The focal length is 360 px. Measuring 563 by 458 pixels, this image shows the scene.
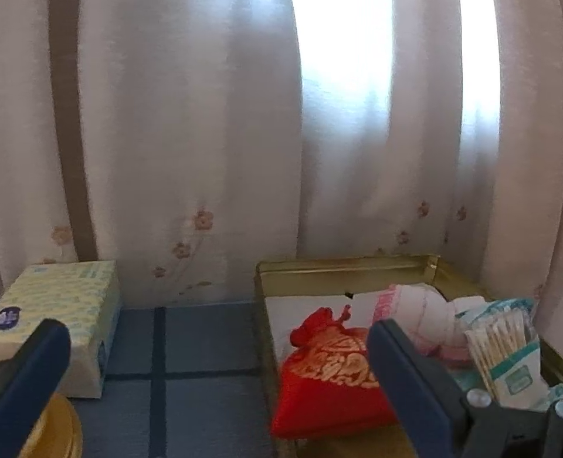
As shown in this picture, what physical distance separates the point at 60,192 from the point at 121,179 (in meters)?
0.058

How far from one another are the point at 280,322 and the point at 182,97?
0.674ft

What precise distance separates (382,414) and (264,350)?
125mm

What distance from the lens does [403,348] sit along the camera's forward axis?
0.310 ft

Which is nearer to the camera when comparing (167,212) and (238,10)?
(238,10)

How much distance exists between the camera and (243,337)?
0.300m

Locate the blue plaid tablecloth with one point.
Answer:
(169, 435)

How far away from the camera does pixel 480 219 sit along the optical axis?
16.15 inches

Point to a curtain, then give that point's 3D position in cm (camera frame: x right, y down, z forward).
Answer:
[169,83], at (-8.7, -11.7, 26.1)

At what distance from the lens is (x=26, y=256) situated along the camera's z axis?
277 mm

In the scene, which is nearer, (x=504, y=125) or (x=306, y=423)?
(x=306, y=423)

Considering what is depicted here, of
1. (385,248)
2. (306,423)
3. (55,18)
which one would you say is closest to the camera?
(306,423)

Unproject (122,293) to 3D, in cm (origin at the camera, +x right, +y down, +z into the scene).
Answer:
(-15.5, 6.5, 32.6)

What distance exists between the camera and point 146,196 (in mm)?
296

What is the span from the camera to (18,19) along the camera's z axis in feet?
0.632

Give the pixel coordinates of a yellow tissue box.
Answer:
(52, 318)

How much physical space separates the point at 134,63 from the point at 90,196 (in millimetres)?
123

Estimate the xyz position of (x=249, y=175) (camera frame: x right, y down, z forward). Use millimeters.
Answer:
(-27, -47, 309)

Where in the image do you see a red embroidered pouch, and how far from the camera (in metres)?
(322,377), 0.144 metres

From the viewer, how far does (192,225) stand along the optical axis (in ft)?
1.042

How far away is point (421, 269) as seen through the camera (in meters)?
0.365

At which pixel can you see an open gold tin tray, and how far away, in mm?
[345, 265], 358 mm
